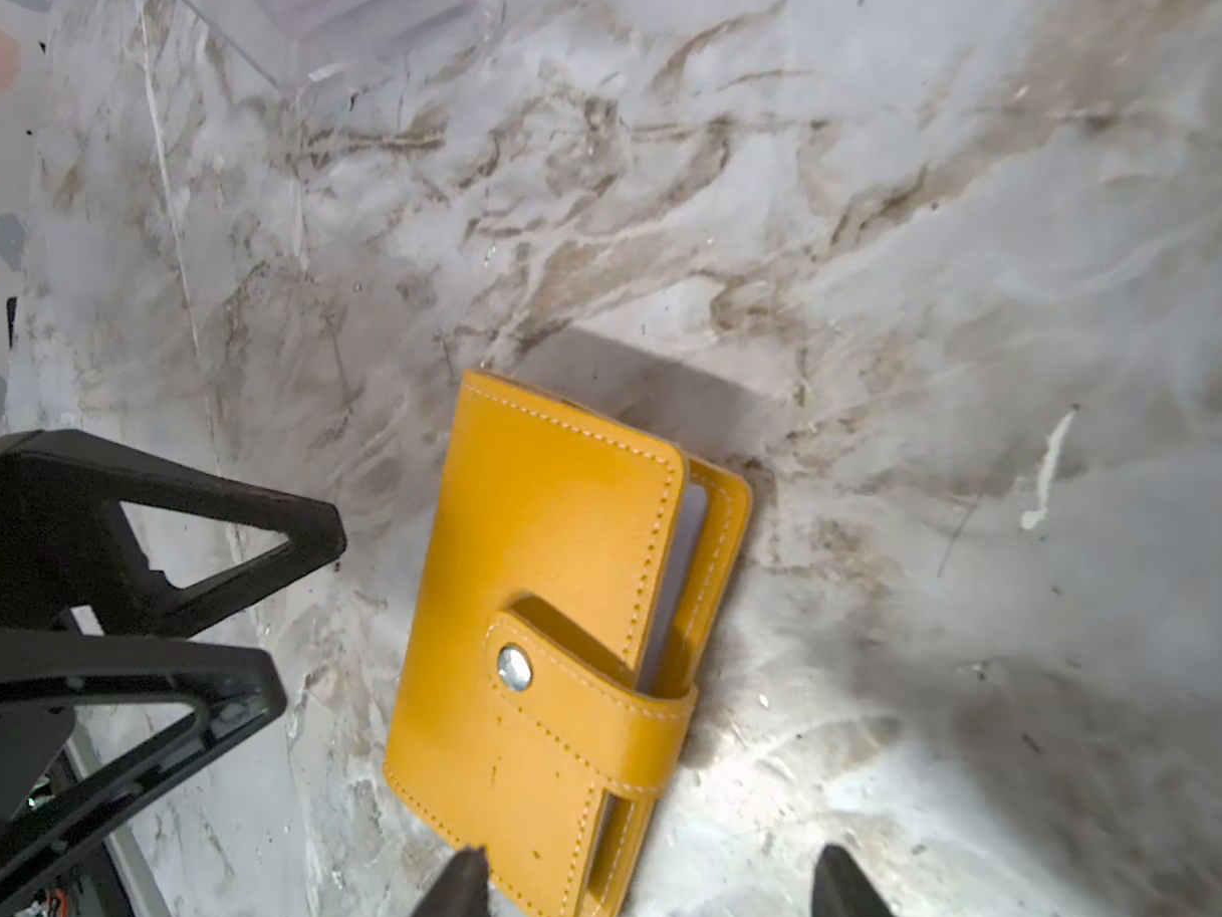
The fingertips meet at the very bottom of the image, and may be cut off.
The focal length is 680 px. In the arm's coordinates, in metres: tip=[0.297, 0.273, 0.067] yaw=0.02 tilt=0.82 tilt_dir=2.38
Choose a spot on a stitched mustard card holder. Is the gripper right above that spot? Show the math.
Stitched mustard card holder: at (586, 536)
Where the gripper would land: (787, 788)
Error right in the image: about -0.032 m
Error up in the image: about 0.047 m
Image right, in the arm's axes = (cos(yaw), sin(yaw)) = (cos(0.02), sin(0.02)) = (1.000, 0.020)
Image up, in the arm's axes = (-sin(yaw), cos(yaw)) = (-0.020, 1.000)
Move = error right * image right + error up * image up = -0.032 * (1.000, 0.020) + 0.047 * (-0.020, 1.000) = (-0.033, 0.046) m
Goal = tip + move = (0.297, 0.273) + (-0.033, 0.046) = (0.264, 0.319) m
Length of the move = sqrt((-0.033)^2 + 0.046^2) = 0.057 m
Lined up (within 0.02 m)? 0.057 >= 0.02, so no
